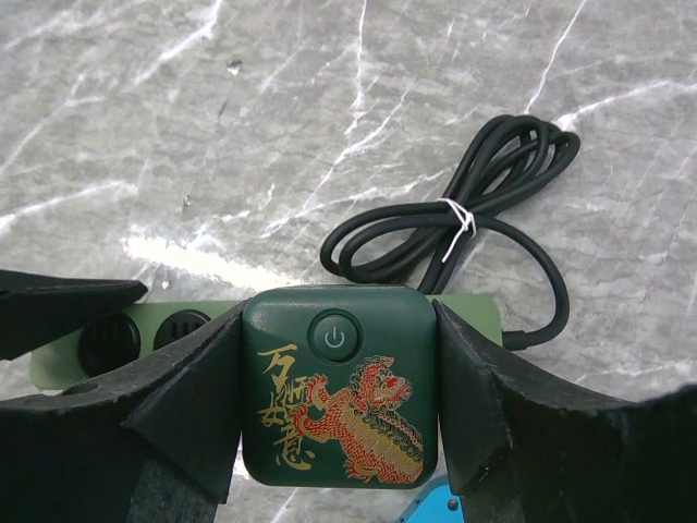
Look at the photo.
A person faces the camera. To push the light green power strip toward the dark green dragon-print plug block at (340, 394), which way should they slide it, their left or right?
Left

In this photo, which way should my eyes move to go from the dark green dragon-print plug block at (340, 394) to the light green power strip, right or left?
Left

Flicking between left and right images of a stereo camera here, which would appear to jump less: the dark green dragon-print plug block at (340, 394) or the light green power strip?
The light green power strip

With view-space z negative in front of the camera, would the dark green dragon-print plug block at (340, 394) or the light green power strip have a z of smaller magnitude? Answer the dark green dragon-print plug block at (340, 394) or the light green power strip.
The dark green dragon-print plug block

